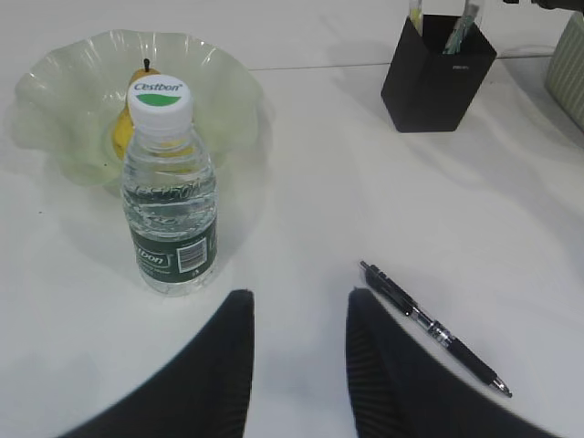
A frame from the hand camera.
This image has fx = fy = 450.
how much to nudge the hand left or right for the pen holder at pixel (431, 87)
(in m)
Right 0.137 m

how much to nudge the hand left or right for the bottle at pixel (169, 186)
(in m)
Left 0.074 m

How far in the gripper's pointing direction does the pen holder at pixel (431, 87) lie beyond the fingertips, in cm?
~37.6 cm

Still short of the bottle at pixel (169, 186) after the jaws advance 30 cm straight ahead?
No

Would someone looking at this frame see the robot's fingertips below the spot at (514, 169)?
Yes

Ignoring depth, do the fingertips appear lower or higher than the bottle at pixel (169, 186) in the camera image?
Lower

